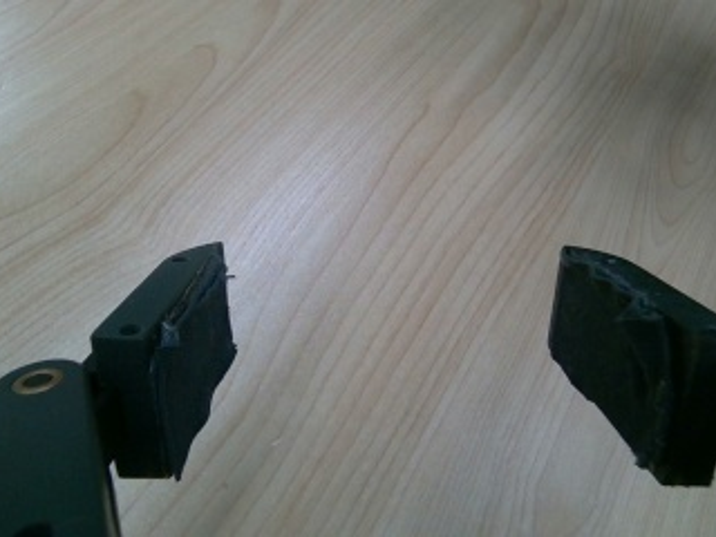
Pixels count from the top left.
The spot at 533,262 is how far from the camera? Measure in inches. Around 8.4 in
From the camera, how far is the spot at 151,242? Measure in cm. Around 17.3 cm
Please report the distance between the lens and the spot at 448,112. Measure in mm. Around 237 mm
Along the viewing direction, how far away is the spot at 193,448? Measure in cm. Around 14.9 cm
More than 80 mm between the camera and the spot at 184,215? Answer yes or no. Yes
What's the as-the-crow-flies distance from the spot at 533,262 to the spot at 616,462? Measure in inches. Around 3.3 in
